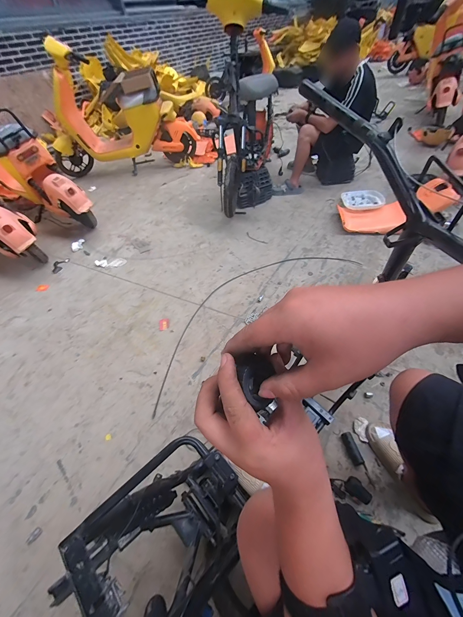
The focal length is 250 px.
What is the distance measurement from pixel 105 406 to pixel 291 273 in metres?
1.154

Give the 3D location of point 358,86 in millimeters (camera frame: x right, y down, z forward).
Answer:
(795, -1390, 1584)

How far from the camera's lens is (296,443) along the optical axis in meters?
0.222

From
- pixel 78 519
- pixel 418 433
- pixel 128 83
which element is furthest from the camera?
pixel 128 83

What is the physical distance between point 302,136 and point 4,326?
7.144 ft

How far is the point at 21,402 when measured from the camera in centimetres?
110.7

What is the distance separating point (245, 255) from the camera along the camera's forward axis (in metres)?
1.627

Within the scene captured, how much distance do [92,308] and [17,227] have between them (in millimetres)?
672

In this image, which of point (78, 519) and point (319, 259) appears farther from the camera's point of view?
point (319, 259)

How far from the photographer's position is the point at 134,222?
2.004 meters

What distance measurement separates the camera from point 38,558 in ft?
2.494

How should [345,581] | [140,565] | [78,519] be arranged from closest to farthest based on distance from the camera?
[345,581]
[140,565]
[78,519]

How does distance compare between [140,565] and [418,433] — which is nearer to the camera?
[418,433]

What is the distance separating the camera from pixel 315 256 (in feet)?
5.082

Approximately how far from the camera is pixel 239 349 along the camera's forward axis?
225mm

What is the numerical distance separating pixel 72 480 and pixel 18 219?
150.7 centimetres

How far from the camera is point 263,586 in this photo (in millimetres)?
282

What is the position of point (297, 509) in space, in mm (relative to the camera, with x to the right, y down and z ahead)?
(59, 180, 227)

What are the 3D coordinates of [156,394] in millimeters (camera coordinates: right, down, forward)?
(-318, 364, 1067)

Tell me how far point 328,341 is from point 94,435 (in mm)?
1108

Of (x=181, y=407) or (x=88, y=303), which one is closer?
(x=181, y=407)

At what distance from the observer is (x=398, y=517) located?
74.0cm

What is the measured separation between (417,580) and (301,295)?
1.256 ft
